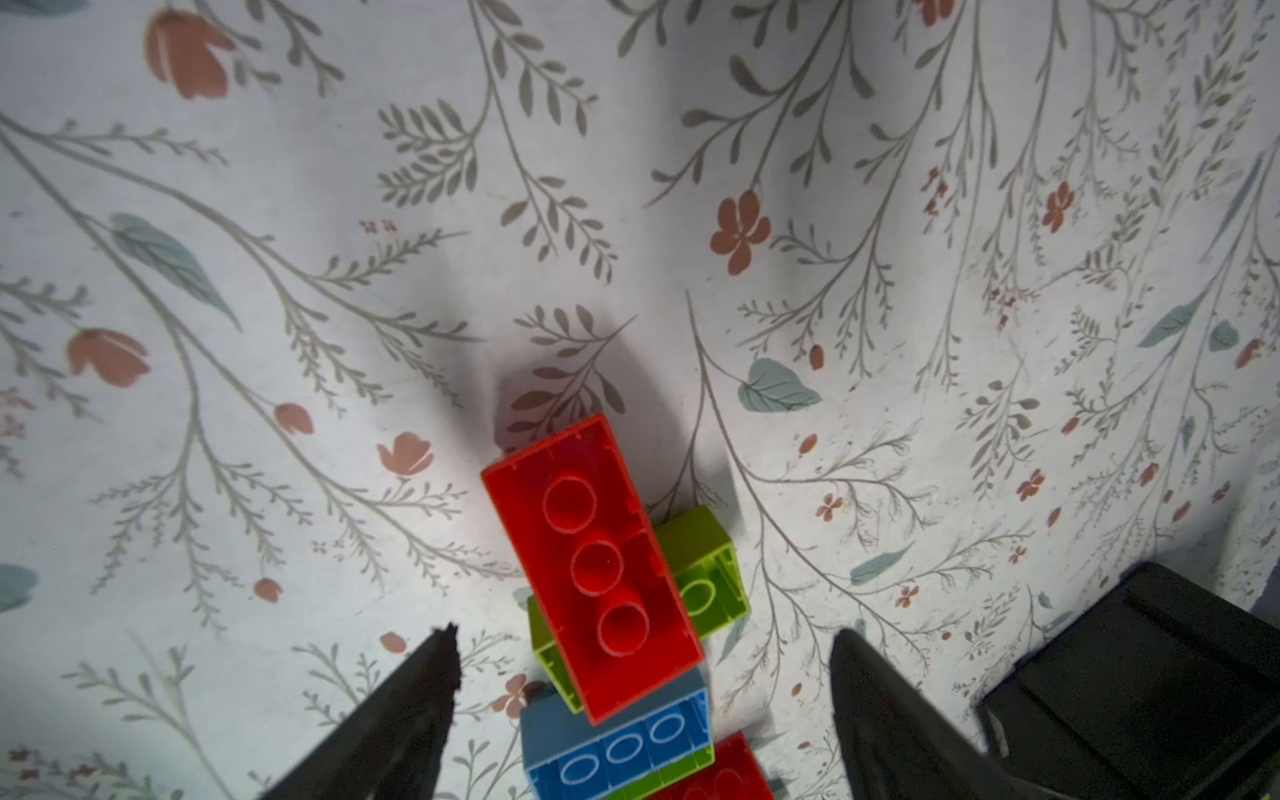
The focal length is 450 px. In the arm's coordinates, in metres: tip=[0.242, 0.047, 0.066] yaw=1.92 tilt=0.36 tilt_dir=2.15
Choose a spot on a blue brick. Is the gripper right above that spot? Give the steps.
Blue brick: pixel (584, 759)
Going straight down, the gripper lands at: (615, 592)
Offset right in the image ≈ -0.007 m
Offset up in the image ≈ -0.081 m
Image right, in the arm's axes = (cos(yaw), sin(yaw)) = (cos(1.92), sin(1.92)) = (-0.342, 0.940)
Image up, in the arm's axes = (-sin(yaw), cos(yaw)) = (-0.940, -0.342)
Move = offset right × image right + offset up × image up = -0.007 × (-0.342, 0.940) + (-0.081) × (-0.940, -0.342) = (0.079, 0.021) m
Target = tip + move = (0.242, 0.047) + (0.079, 0.021) = (0.321, 0.068) m
Length of the move = √(0.079² + 0.021²) = 0.082 m
Lined up (within 0.02 m)? 0.082 ≥ 0.02, so no
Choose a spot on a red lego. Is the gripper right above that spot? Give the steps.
Red lego: pixel (562, 490)
Going straight down, the gripper lands at: (615, 592)
Offset right in the image ≈ -0.009 m
Offset up in the image ≈ 0.021 m
Image right, in the arm's axes = (cos(yaw), sin(yaw)) = (cos(1.92), sin(1.92)) = (-0.342, 0.940)
Image up, in the arm's axes = (-sin(yaw), cos(yaw)) = (-0.940, -0.342)
Move = offset right × image right + offset up × image up = -0.009 × (-0.342, 0.940) + 0.021 × (-0.940, -0.342) = (-0.017, -0.016) m
Target = tip + move = (0.242, 0.047) + (-0.017, -0.016) = (0.225, 0.031) m
Length of the move = √((-0.017)² + (-0.016)²) = 0.023 m
Lined up (within 0.02 m)? 0.023 ≥ 0.02, so no
